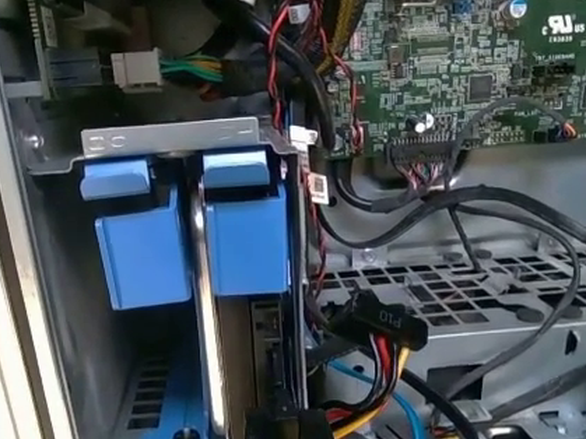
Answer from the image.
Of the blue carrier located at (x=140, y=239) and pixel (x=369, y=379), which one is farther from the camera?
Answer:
Pixel (x=369, y=379).
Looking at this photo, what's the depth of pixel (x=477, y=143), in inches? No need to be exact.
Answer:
12 in.
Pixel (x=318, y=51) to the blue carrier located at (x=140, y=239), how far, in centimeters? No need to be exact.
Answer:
11 cm.
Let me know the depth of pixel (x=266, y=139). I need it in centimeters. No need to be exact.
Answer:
14 cm.
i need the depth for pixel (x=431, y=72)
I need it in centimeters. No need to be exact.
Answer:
28 cm.
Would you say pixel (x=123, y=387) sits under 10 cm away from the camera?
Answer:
No.
